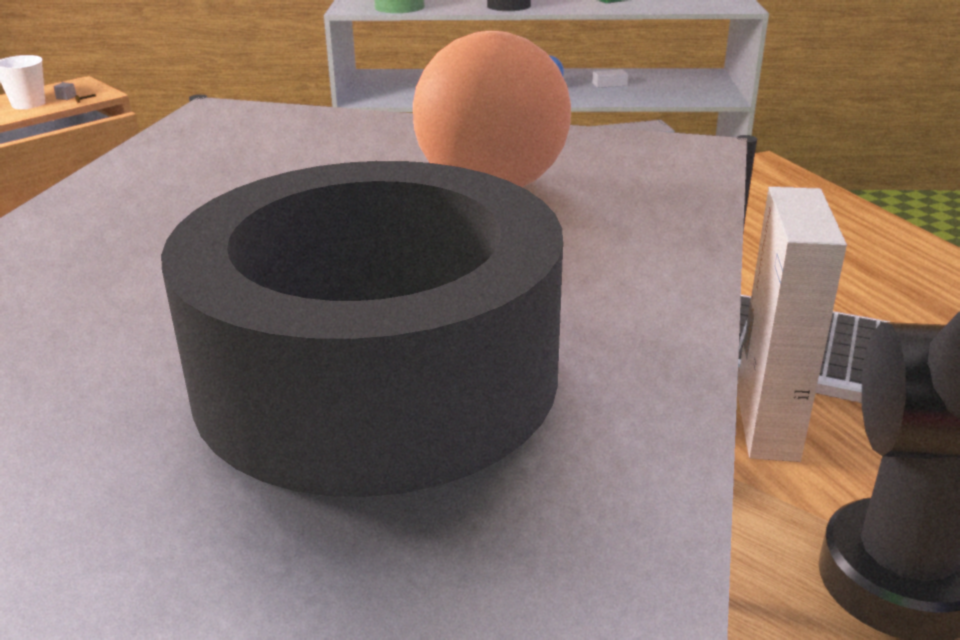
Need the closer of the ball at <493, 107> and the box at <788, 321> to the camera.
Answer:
ball
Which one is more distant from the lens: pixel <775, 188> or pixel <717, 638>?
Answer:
pixel <775, 188>
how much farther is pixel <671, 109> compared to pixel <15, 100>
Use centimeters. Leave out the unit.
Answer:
25.4
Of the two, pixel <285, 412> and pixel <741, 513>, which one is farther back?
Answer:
pixel <741, 513>
